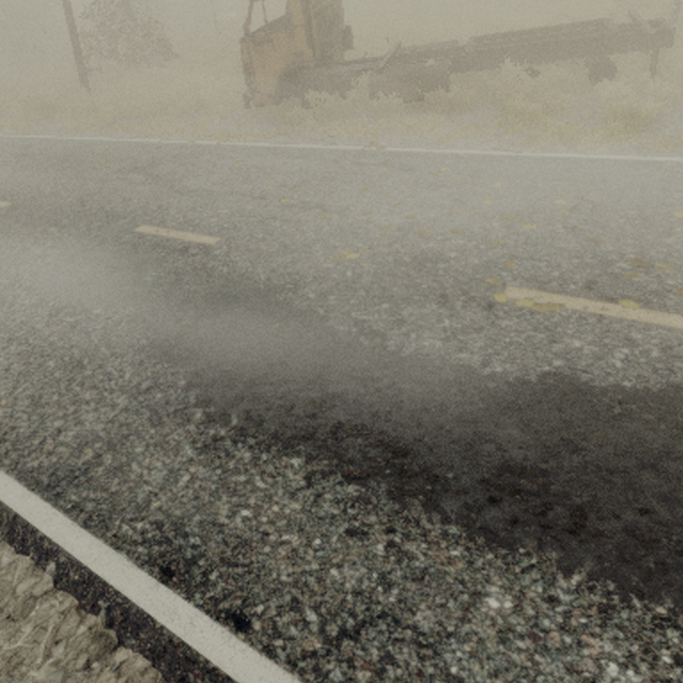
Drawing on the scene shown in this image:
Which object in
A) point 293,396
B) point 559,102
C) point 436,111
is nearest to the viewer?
point 293,396

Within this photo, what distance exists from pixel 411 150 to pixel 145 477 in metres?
6.69

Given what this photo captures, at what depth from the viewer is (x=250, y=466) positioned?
4.02 m

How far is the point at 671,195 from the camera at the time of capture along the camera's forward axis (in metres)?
6.44

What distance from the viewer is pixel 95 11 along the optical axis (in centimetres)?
1897

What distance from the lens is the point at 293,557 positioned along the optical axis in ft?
11.3

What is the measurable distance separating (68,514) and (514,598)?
2.90 meters

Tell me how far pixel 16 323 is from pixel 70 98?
14480 mm

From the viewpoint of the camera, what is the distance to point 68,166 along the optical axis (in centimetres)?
1071

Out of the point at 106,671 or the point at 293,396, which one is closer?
the point at 106,671

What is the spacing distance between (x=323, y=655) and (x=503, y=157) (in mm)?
6926

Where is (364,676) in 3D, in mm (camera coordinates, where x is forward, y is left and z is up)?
(2937, -91, -1634)

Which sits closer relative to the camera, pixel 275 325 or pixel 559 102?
pixel 275 325

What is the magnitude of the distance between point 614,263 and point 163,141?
30.7ft

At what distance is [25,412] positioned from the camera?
479cm

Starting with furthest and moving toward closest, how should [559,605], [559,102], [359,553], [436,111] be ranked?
[436,111], [559,102], [359,553], [559,605]

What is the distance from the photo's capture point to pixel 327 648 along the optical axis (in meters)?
3.05

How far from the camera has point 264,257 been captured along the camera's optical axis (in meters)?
6.37

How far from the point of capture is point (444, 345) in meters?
4.76

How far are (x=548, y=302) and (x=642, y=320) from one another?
0.68 metres

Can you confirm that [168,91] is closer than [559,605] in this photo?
No

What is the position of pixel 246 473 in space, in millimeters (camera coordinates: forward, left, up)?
(3974, 677, -908)

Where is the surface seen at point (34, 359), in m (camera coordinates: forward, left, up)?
(5.40, 3.09, -0.18)
